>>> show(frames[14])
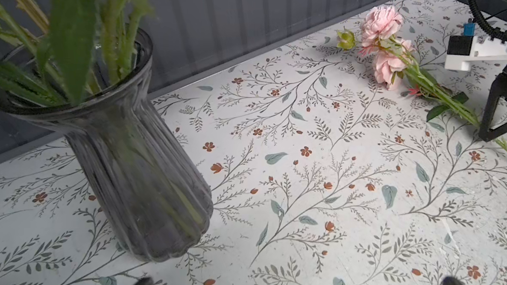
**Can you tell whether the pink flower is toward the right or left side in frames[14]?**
right

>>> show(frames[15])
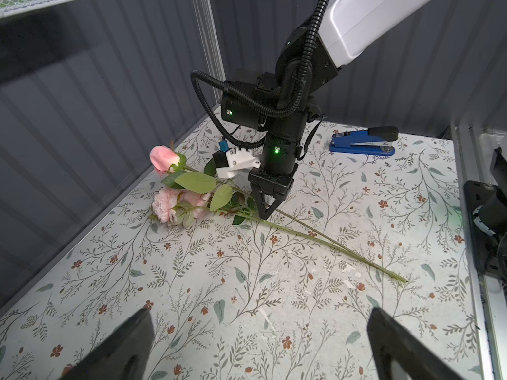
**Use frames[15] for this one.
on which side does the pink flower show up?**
left

